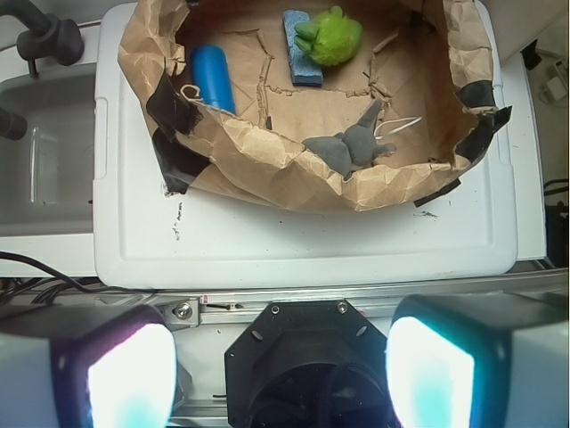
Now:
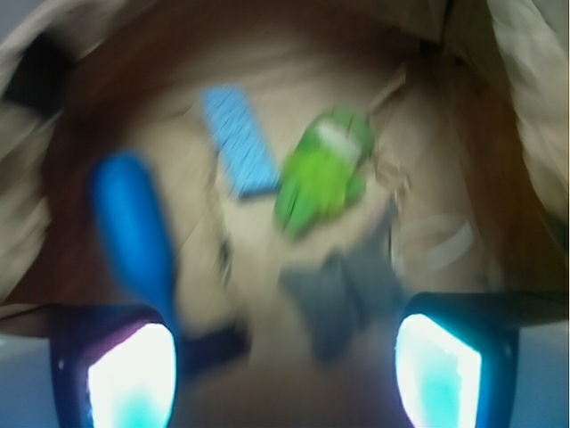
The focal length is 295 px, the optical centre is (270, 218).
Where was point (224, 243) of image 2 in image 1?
[275, 120]
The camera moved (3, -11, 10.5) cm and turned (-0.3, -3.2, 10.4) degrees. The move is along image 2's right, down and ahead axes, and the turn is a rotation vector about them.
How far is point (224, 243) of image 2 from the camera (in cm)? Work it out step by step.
Same point in image 1: (275, 120)
Lens distortion: small
Corrected for the turn = (275, 120) rotated by (0.3, 3.2, -10.4) degrees = (273, 117)
Disparity in y = 117 − 243 = -126 px
Pixels from centre = 117 − 218 = -101 px
Depth = (focal length × move down − pixels from centre × move ahead) ÷ disparity = (295 × (-11) − (-101) × 10.5) ÷ (-126) = (-3245 − (-1060.5)) ÷ (-126) = -2184.5 ÷ (-126) = 17.3 cm
